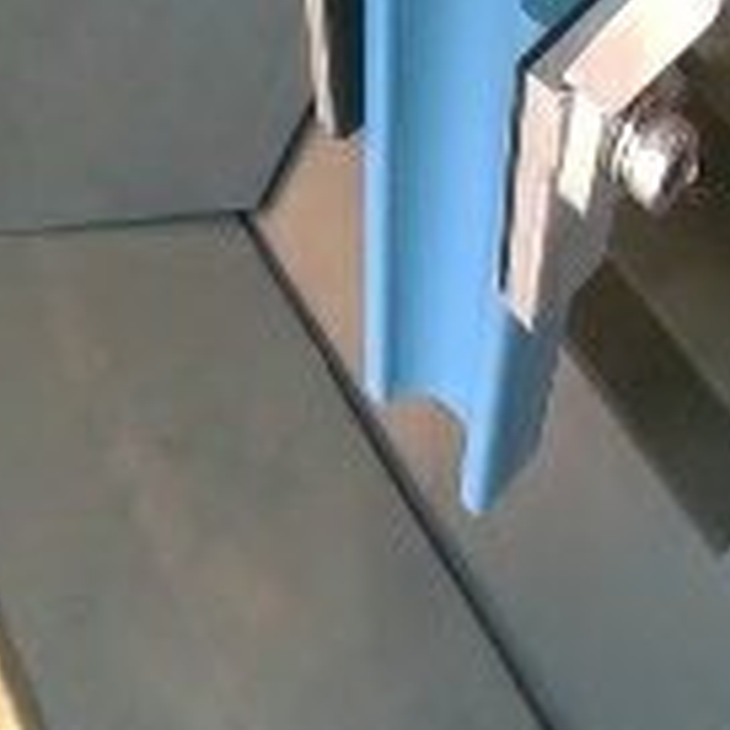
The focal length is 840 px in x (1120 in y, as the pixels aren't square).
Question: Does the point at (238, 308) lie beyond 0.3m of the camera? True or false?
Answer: True.

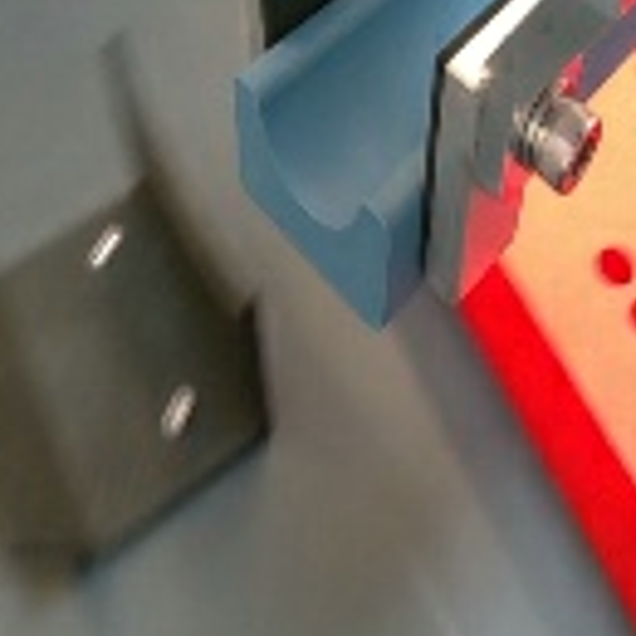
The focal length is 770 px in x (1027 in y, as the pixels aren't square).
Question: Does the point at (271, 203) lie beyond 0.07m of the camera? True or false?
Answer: True.

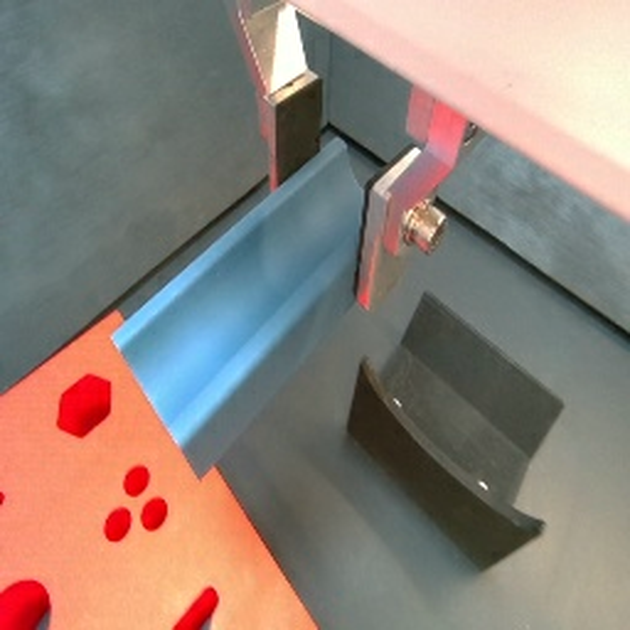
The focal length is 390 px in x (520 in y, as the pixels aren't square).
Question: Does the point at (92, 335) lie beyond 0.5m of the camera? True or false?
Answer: False.

